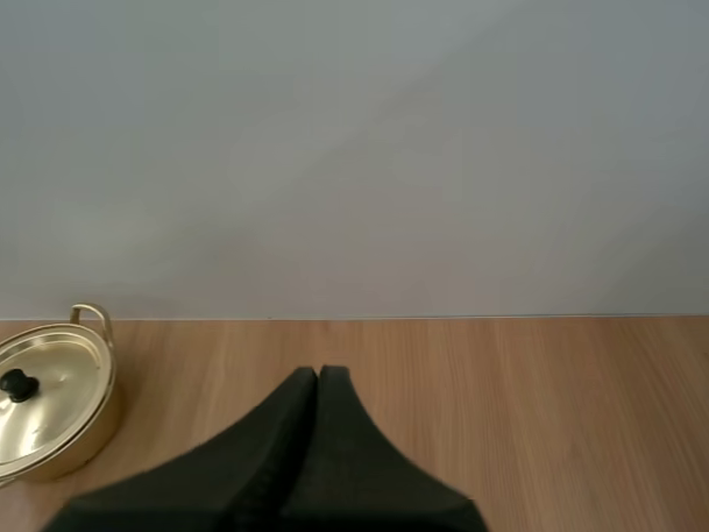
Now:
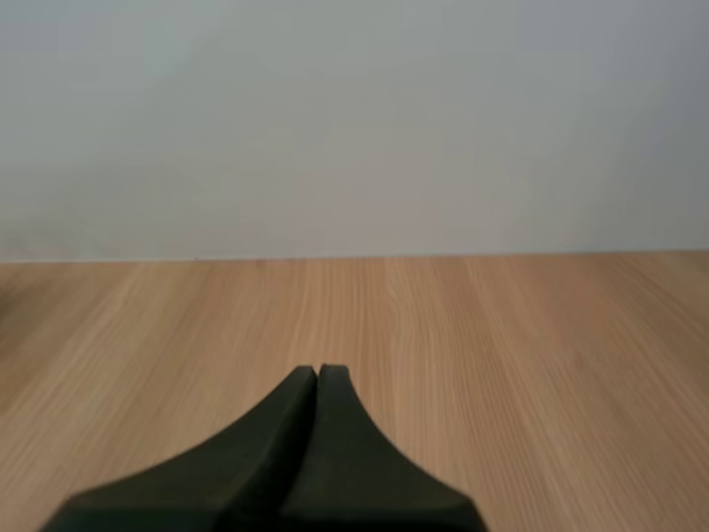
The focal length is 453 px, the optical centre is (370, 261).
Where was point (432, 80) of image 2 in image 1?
[476, 215]
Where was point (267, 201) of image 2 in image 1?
[330, 286]
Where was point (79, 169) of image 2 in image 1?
[175, 267]
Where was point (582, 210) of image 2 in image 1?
[600, 291]
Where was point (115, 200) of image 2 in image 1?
[205, 284]
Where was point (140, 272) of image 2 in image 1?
[230, 333]
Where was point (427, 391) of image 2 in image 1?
[458, 477]
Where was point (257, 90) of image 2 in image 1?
[322, 221]
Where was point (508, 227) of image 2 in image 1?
[533, 301]
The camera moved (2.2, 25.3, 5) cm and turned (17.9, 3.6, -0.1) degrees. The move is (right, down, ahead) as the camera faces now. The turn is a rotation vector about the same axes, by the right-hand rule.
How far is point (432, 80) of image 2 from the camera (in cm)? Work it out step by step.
In image 1: (476, 215)
Lens distortion: small
Corrected for the turn = (476, 215) rotated by (-17.9, -3.6, 0.1) degrees = (448, 358)
Parallax in y = 358 − 80 = 278 px
Pixels from centre = 358 − 261 = 97 px
Depth = (focal length × move down − pixels from centre × move ahead) / parallax = (453 × 25.3 − 97 × 5) / 278 = (11460.9 − 485) / 278 = 10975.9 / 278 = 39.5 cm
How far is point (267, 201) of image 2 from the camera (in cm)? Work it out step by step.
In image 1: (330, 286)
Lens distortion: small
Corrected for the turn = (330, 286) rotated by (-17.9, -3.6, 0.1) degrees = (297, 436)
Parallax in y = 436 − 201 = 235 px
Pixels from centre = 436 − 261 = 175 px
Depth = (focal length × move down − pixels from centre × move ahead) / parallax = (453 × 25.3 − 175 × 5) / 235 = (11460.9 − 875) / 235 = 10585.9 / 235 = 45.0 cm
